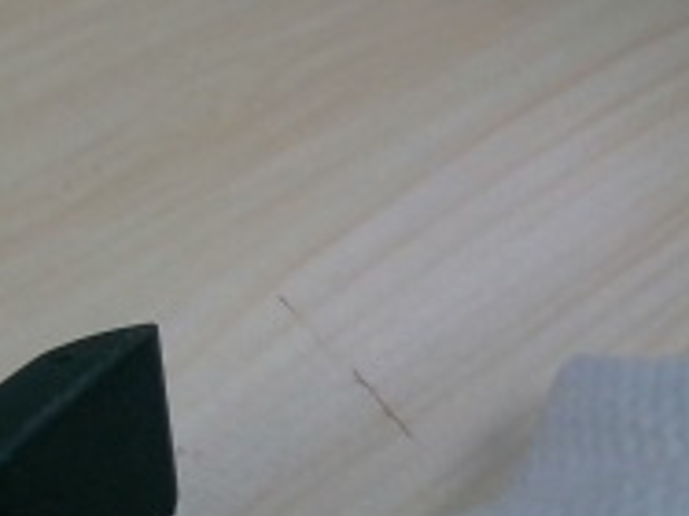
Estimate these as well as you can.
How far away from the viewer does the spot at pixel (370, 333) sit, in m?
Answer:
0.177
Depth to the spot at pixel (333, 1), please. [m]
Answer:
0.243
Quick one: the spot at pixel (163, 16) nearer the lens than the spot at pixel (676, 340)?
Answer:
no
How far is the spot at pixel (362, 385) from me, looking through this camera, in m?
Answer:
0.169
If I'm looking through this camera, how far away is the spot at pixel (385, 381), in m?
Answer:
0.170
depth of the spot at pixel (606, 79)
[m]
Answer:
0.218
